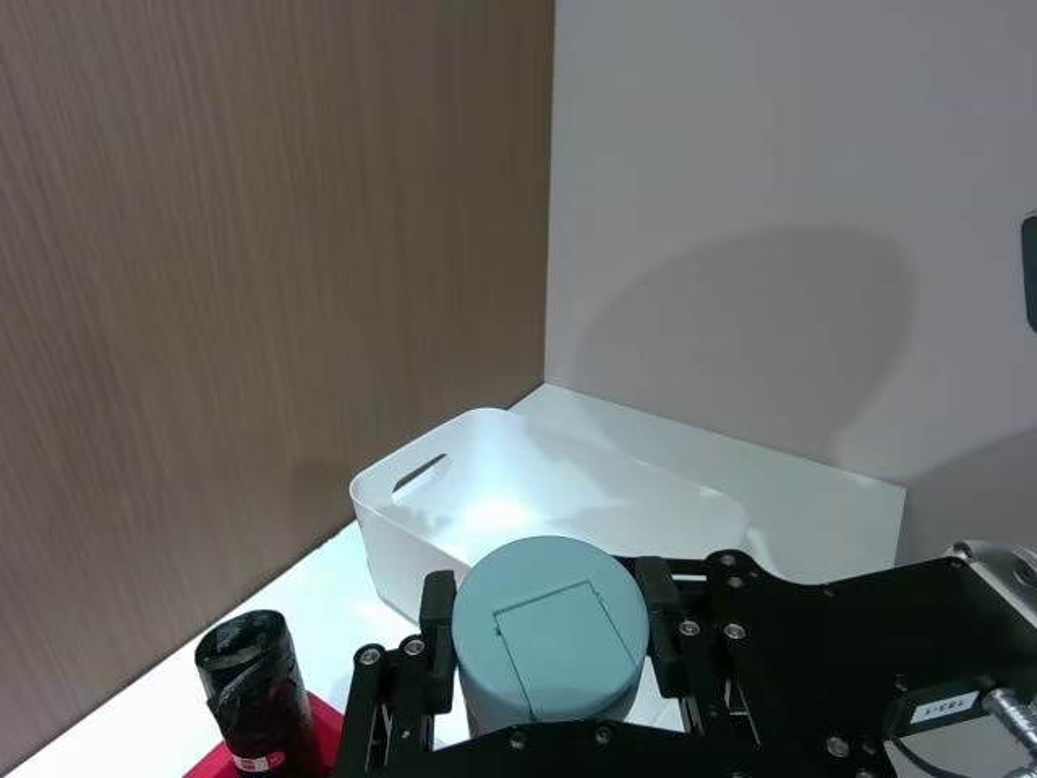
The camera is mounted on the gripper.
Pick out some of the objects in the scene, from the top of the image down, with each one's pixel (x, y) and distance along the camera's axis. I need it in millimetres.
- white plastic bin: [480, 482], 686 mm
- black plastic roll: [247, 665], 326 mm

